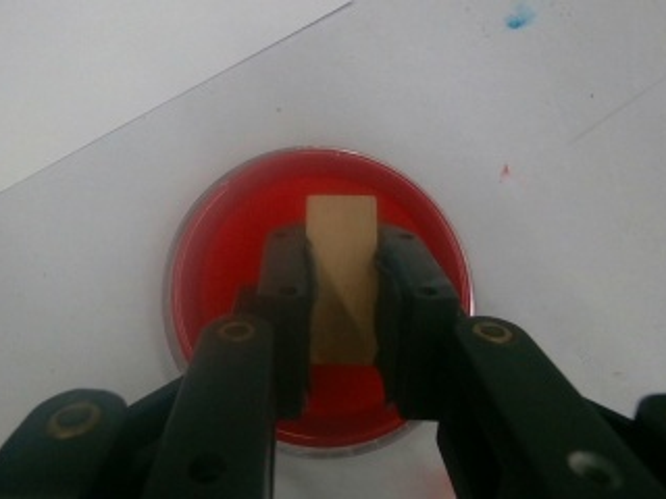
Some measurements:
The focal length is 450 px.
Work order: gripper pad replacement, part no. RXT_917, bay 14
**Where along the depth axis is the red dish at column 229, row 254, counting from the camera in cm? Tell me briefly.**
Somewhere near 11.5 cm.

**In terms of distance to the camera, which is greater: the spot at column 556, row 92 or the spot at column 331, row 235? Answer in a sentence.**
The more distant is the spot at column 556, row 92.

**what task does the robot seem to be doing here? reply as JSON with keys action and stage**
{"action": "stamping or dipping in red liquid", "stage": "over the round container"}

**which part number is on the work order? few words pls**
part no. RXT_917

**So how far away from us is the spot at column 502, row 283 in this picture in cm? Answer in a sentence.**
It's roughly 13.7 cm from the lens.

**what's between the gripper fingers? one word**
block

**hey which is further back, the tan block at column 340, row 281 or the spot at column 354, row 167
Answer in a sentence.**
It's the spot at column 354, row 167.

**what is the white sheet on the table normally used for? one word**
writing

